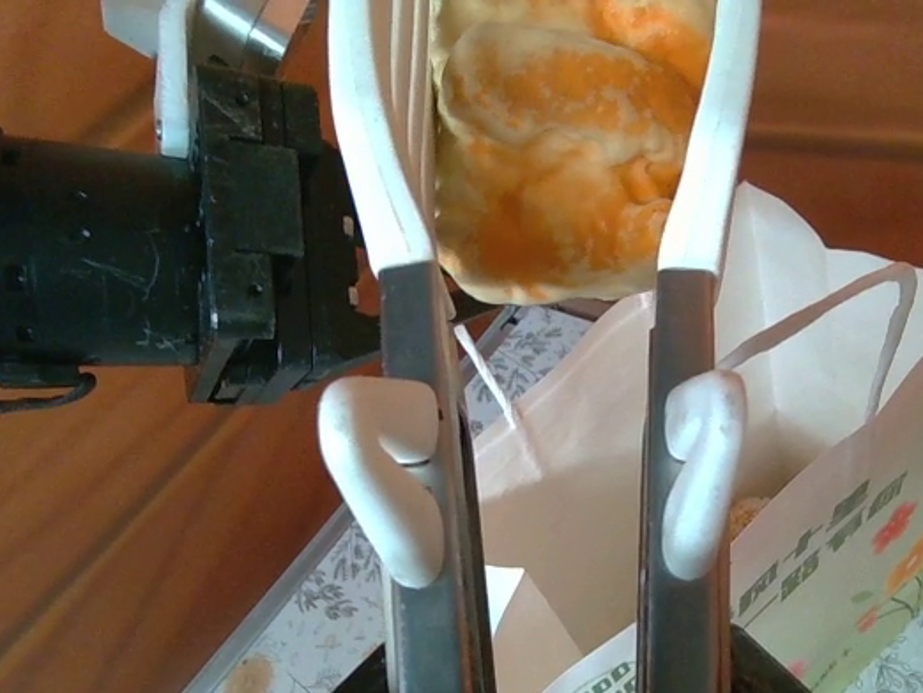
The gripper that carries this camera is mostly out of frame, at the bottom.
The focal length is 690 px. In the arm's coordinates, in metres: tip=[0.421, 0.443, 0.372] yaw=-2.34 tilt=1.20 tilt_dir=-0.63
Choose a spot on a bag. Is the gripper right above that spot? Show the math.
Bag: at (854, 469)
Spot straight below the gripper: (563, 661)
Error right in the image ≈ 0.064 m
Error up in the image ≈ 0.105 m
Image right, in the arm's axes = (cos(yaw), sin(yaw)) = (cos(-2.34), sin(-2.34)) = (-0.696, -0.718)
Image up, in the arm's axes = (-sin(yaw), cos(yaw)) = (0.718, -0.696)
Move = error right × image right + error up × image up = 0.064 × (-0.696, -0.718) + 0.105 × (0.718, -0.696) = (0.031, -0.119) m
New position = tip + move = (0.421, 0.443) + (0.031, -0.119) = (0.452, 0.324) m
Length of the move = √(0.031² + (-0.119)²) = 0.123 m
Lined up (within 0.02 m)? 0.123 ≥ 0.02, so no
